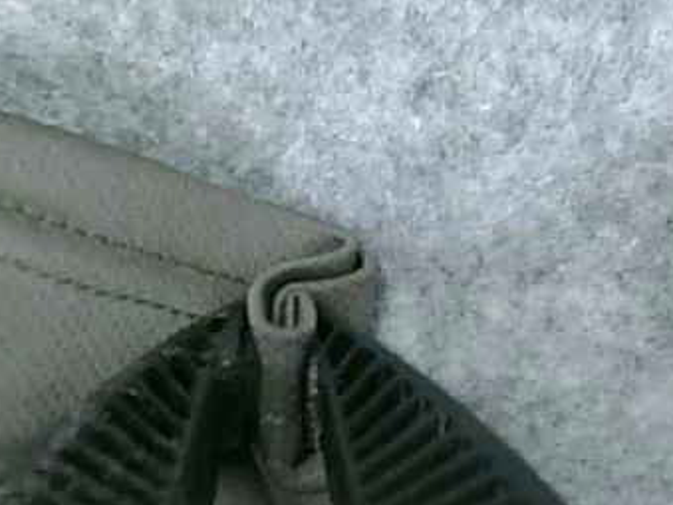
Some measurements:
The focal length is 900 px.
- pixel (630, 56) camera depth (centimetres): 14.2
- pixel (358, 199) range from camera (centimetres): 14.8
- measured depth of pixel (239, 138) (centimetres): 14.6
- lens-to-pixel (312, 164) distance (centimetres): 14.7
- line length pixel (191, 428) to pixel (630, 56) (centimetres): 8.9
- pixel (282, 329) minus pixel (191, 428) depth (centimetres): 2.0
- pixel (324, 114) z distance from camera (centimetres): 14.5
